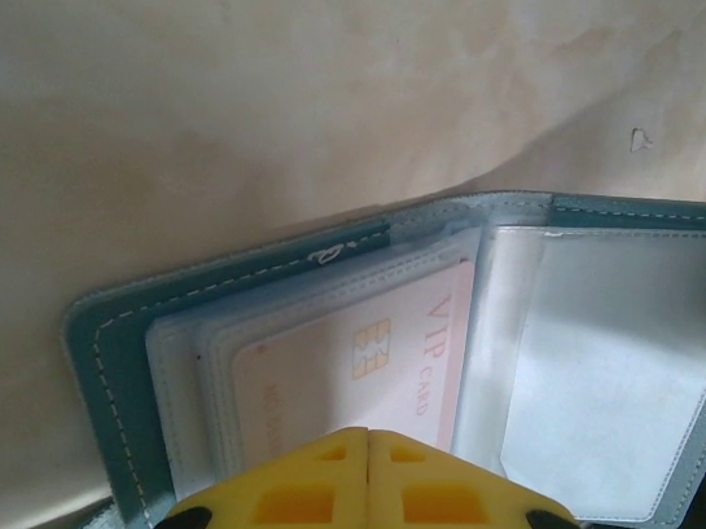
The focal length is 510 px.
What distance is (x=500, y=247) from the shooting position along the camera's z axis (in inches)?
4.48

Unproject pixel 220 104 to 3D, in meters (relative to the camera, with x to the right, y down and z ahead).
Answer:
(-0.019, -0.023, 0.074)

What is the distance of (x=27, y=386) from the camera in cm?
7.3

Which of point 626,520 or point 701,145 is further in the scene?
point 701,145

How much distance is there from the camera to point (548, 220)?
11.3 centimetres

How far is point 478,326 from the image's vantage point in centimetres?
12.1

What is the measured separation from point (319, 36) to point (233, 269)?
1.53 inches

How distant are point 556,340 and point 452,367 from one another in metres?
0.029

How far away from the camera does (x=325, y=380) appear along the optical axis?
93 mm

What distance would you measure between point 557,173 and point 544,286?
3.3cm

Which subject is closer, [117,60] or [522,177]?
[117,60]

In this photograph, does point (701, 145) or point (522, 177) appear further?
point (701, 145)

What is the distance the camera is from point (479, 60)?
0.328 feet

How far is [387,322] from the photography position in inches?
3.82

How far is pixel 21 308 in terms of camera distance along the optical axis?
2.71 inches

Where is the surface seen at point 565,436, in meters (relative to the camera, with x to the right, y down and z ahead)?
(0.059, 0.048, 0.139)

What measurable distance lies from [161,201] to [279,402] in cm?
3.9

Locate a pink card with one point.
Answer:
(346, 367)
